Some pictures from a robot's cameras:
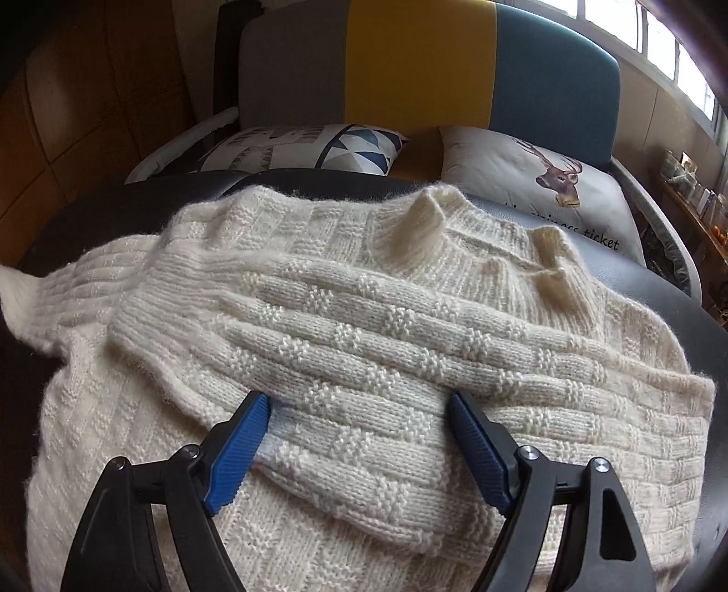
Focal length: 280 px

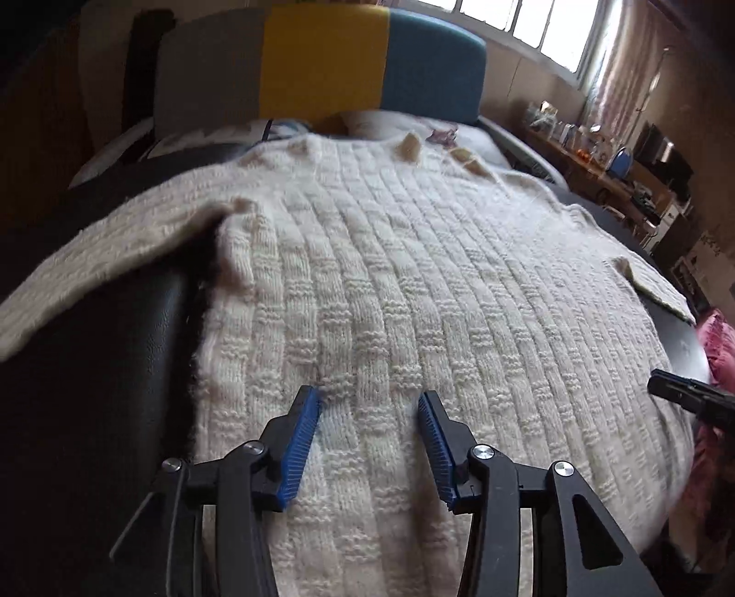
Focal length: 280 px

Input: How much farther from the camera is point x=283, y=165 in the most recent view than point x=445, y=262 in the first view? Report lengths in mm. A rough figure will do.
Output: 85
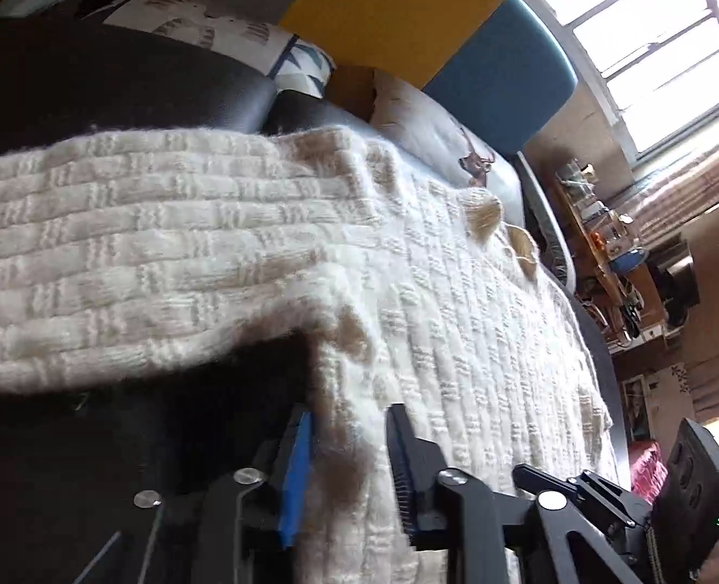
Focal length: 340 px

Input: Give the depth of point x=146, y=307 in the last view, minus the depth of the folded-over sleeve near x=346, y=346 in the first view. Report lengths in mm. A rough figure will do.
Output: -23
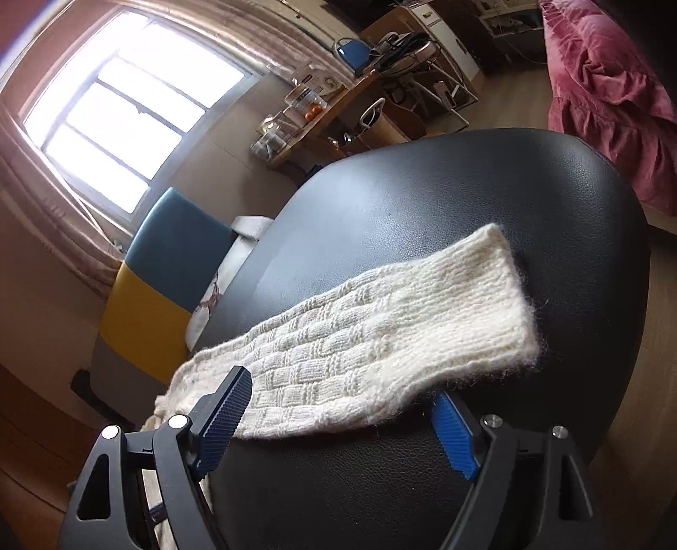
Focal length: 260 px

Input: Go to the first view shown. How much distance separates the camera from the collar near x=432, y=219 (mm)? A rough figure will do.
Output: 154
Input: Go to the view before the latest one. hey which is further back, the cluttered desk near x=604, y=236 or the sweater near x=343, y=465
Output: cluttered desk
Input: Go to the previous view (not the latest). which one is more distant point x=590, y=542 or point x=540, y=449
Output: point x=540, y=449
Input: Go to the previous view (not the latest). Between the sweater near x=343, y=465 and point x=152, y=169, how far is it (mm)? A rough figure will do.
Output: 146
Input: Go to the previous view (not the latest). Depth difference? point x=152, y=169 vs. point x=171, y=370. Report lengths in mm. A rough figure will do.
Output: 22
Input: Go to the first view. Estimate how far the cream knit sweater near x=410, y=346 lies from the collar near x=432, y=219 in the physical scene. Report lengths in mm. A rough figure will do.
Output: 82
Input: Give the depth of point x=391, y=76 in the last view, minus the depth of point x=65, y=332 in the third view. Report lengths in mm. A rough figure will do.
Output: 900
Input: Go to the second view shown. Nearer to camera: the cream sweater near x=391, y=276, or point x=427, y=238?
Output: cream sweater near x=391, y=276
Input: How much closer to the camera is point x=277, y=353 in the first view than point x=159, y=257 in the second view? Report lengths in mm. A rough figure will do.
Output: 41
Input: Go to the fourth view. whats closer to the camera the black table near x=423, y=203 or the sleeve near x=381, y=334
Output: sleeve
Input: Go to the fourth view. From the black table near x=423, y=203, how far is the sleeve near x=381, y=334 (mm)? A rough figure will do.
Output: 105
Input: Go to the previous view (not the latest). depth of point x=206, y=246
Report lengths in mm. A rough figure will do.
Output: 121
